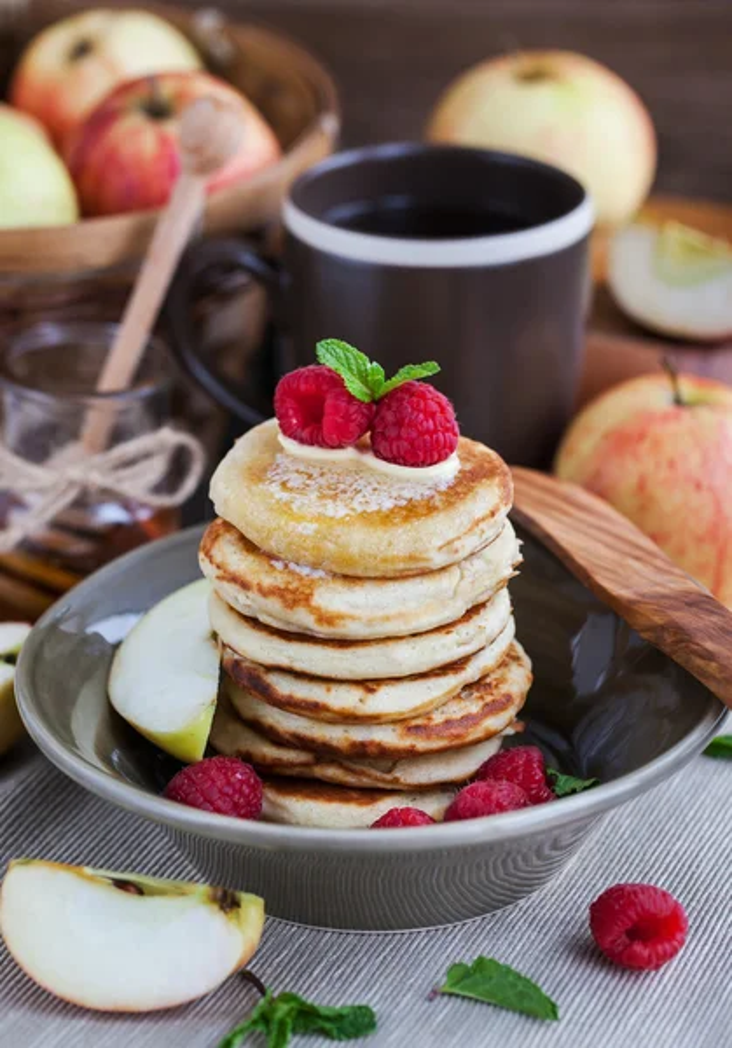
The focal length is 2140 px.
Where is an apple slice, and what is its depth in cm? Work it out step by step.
Pixel: (170, 673)
Endpoints: (165, 750), (177, 591)
Size in the image = √((177 − 165)² + (750 − 591)²) = 159 px
True size ≈ 3.8 cm
Depth = focal length × true size / size in the image = 2140 × 3.8 / 159 = 51.1 cm
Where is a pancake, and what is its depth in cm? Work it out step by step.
Pixel: (350, 594)
Endpoints: (214, 584), (500, 587)
Size in the image = √((500 − 214)² + (587 − 584)²) = 286 px
True size ≈ 6.5 cm
Depth = focal length × true size / size in the image = 2140 × 6.5 / 286 = 48.6 cm
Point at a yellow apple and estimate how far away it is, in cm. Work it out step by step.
Pixel: (558, 123)
Endpoints: (455, 82), (654, 163)
Size in the image = √((654 − 455)² + (163 − 82)²) = 215 px
True size ≈ 7.6 cm
Depth = focal length × true size / size in the image = 2140 × 7.6 / 215 = 75.6 cm
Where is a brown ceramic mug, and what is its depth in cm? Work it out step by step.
Pixel: (432, 283)
Endpoints: (208, 245), (582, 311)
Size in the image = √((582 − 208)² + (311 − 245)²) = 380 px
True size ≈ 11.0 cm
Depth = focal length × true size / size in the image = 2140 × 11.0 / 380 = 61.9 cm
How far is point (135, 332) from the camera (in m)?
0.632
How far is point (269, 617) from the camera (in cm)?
48.7
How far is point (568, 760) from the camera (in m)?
0.532
